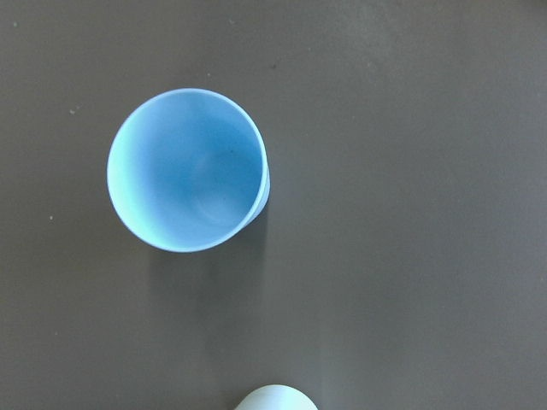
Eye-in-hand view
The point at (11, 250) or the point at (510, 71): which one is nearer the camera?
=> the point at (510, 71)
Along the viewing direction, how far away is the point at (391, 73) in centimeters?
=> approx. 25.7 centimeters
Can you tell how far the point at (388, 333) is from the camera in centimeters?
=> approx. 24.8 centimeters
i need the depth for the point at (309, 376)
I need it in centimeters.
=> approx. 25.2 centimeters
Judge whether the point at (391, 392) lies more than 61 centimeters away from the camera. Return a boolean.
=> false
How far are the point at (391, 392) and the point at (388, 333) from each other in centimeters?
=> approx. 3.6 centimeters
